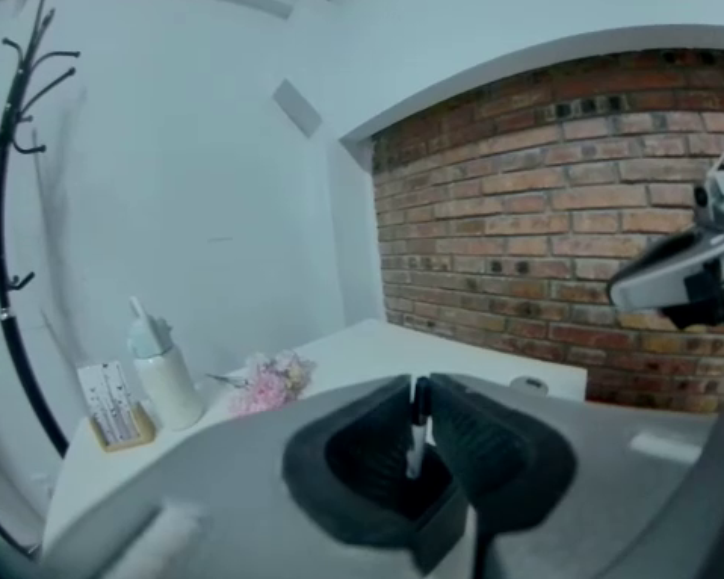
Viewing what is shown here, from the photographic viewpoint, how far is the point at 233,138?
2.141ft

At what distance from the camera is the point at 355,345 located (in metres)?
0.56

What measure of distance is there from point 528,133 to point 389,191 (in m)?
0.51

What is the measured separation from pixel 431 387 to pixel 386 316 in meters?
0.86

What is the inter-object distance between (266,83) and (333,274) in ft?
2.56

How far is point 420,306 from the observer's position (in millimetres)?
801

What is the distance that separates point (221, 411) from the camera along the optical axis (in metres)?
0.36

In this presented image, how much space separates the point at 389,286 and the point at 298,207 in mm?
464

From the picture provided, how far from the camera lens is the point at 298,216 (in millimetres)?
843

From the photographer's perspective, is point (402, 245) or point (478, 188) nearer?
point (478, 188)

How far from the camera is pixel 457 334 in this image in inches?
27.80

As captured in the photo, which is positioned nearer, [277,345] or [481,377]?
[481,377]

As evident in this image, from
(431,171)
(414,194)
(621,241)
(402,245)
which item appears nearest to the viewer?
(621,241)

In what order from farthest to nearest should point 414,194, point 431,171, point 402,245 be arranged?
point 402,245 → point 414,194 → point 431,171

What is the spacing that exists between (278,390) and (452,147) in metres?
0.73

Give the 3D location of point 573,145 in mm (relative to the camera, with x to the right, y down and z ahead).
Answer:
(470, -326, 318)

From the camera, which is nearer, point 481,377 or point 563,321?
point 481,377

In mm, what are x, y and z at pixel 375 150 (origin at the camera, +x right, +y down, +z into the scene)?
(36, -542, 799)

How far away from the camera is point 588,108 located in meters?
0.26

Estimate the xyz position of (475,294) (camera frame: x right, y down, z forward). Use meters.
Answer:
(0.333, 0.019, 0.623)

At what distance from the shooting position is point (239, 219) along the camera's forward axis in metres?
0.72

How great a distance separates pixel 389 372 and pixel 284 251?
596mm

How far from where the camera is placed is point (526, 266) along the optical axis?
1.600 feet
